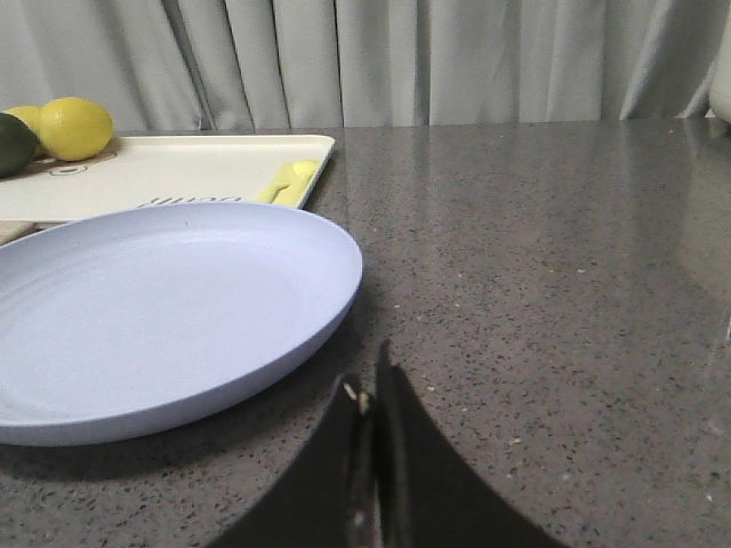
Q1. How distant is the yellow lemon near (77, 128) from the pale lavender-blue plate near (150, 315)? Reply in plain English.
A1. About 366 mm, straight-line.

Q2. is the pale lavender-blue plate near (150, 315) nearer to camera compared to the yellow lemon near (77, 128)
A2. yes

Q3. Can you measure the spot at (346, 518) to the off-white tray near (159, 171)? Reply in plain English.
A3. Somewhere around 554 mm.

